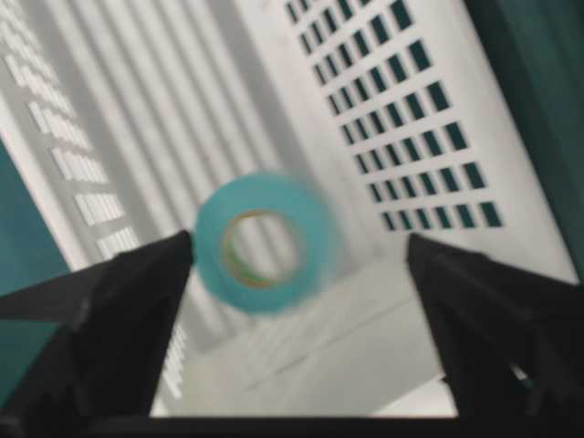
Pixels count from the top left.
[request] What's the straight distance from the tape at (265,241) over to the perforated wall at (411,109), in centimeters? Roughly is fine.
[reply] roughly 10 cm
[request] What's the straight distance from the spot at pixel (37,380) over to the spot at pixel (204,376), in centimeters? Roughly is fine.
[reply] roughly 19 cm
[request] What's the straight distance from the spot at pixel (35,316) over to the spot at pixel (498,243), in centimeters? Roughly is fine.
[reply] roughly 18 cm
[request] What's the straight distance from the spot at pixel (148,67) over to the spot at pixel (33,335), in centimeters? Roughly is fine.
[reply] roughly 23 cm
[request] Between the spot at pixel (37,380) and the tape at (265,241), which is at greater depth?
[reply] That would be the tape at (265,241).
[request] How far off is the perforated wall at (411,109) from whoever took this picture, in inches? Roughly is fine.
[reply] It's about 9 in away.
